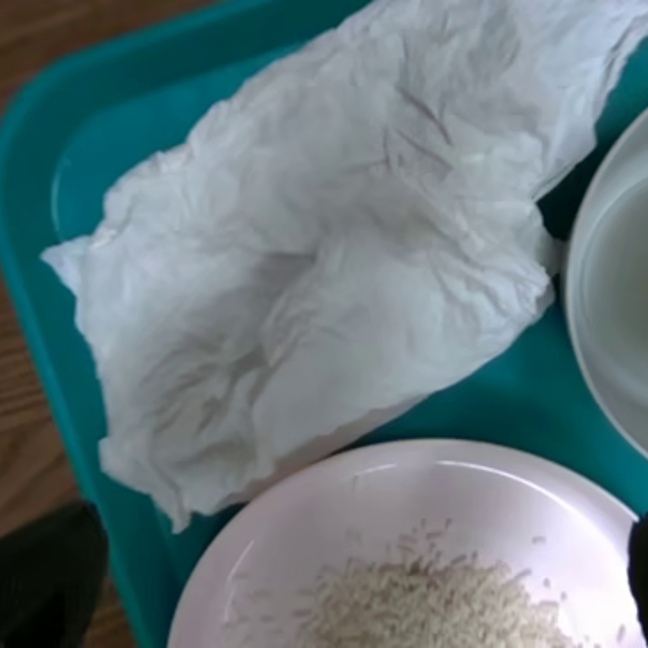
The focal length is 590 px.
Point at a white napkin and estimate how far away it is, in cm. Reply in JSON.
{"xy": [306, 272], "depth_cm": 16.5}
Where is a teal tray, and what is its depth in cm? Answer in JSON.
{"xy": [110, 107], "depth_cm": 20.0}
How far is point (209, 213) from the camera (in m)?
0.16
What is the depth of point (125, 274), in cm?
16.4
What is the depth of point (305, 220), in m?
0.16
